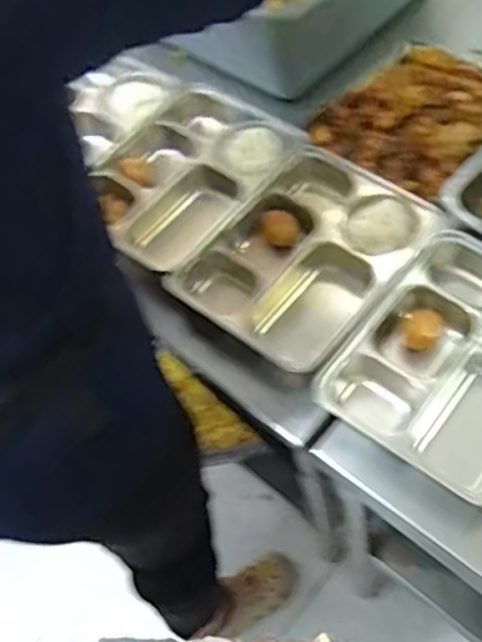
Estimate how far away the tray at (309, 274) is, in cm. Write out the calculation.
Edges: (373, 175), (230, 333)
Physical size ≈ 26.2 cm
Size in the image = √((373 - 230)² + (333 - 175)²) = 213 px
Focal length ≈ 670 px
Distance from the camera = focal length × physical size / size in the image = 670 × 26.2 / 213 = 82.4 cm
